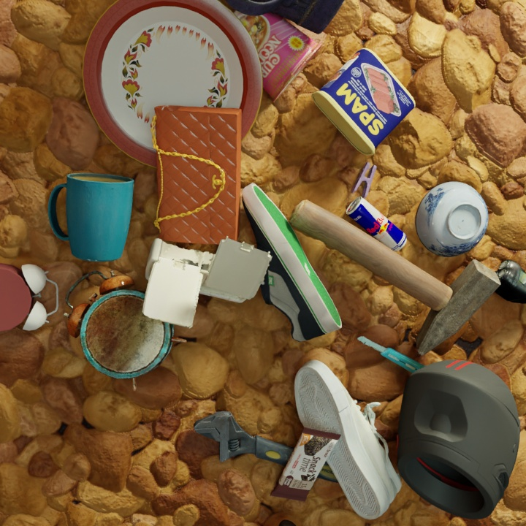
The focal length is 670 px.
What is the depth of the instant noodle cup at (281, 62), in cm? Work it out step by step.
Edge pixels: (274, 15), (274, 100)
True span ≈ 11.0 cm
Apparent span = 100 − 15 = 85 px
Distance = focal length × true span / apparent span = 670 × 11.0 / 85 = 86.7 cm
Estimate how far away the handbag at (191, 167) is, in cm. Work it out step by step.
Edge pixels: (196, 106), (194, 243)
True span ≈ 17.7 cm
Apparent span = √((196 − 194)² + (243 − 106)²) = 137 px
Distance = focal length × true span / apparent span = 670 × 17.7 / 137 = 86.6 cm
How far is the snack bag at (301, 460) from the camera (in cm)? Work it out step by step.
Edge pixels: (324, 431), (288, 499)
True span ≈ 11.0 cm
Apparent span = √((324 − 288)² + (499 − 431)²) = 77 px
Distance = focal length × true span / apparent span = 670 × 11.0 / 77 = 95.7 cm
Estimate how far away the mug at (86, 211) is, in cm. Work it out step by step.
Edge pixels: (91, 172), (91, 261)
True span ≈ 11.4 cm
Apparent span = 261 − 172 = 89 px
Distance = focal length × true span / apparent span = 670 × 11.4 / 89 = 85.8 cm
